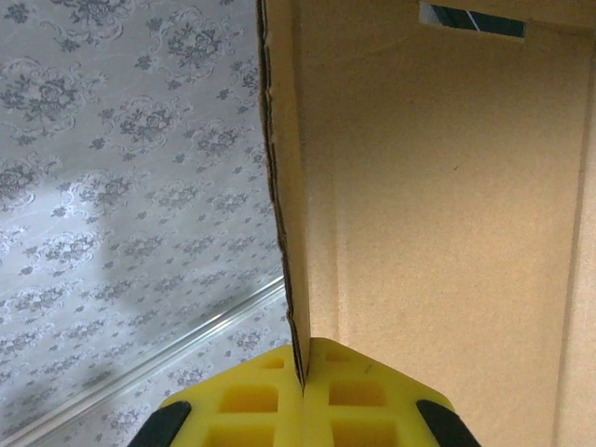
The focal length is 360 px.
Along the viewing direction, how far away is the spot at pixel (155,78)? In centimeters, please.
32.1

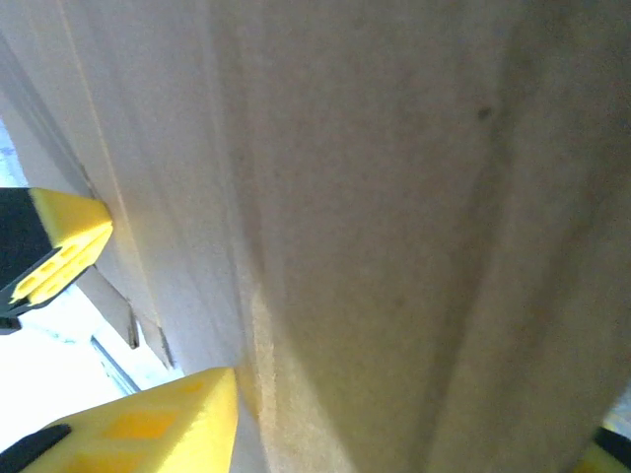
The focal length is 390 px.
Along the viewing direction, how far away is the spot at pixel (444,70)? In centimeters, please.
5.4

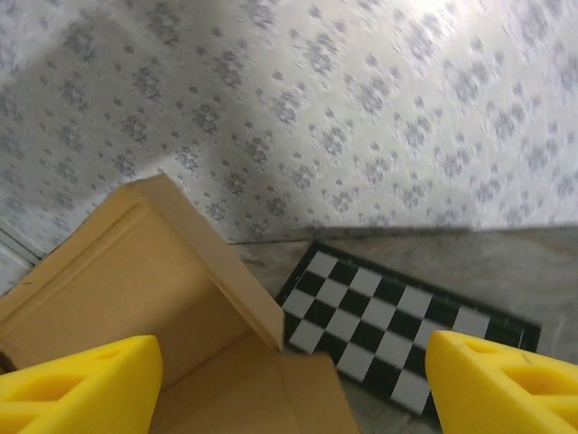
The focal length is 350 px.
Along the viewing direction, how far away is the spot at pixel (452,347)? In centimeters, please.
8.0

